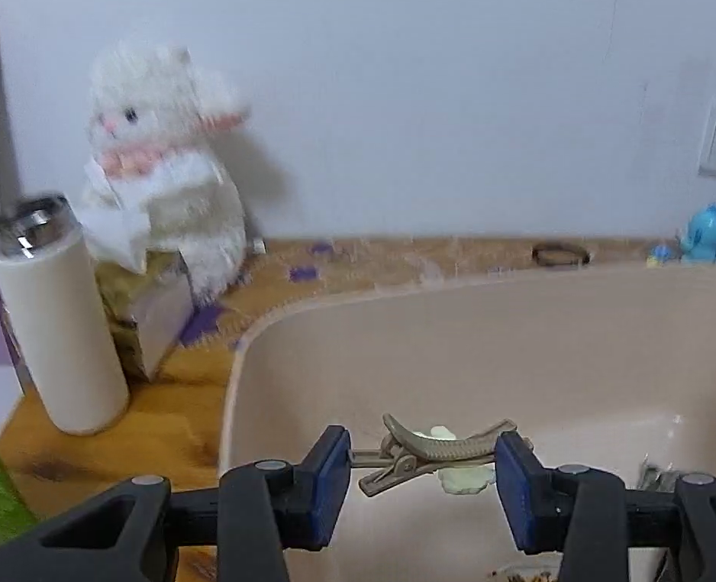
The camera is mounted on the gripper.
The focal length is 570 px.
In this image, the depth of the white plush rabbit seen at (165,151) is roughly 45.4 cm.
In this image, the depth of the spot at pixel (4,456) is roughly 33.3 cm.
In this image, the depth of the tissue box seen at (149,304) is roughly 40.7 cm.
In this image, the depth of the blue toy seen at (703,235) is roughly 51.6 cm.
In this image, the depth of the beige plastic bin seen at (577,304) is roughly 29.8 cm.
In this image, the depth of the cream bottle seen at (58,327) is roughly 31.5 cm.
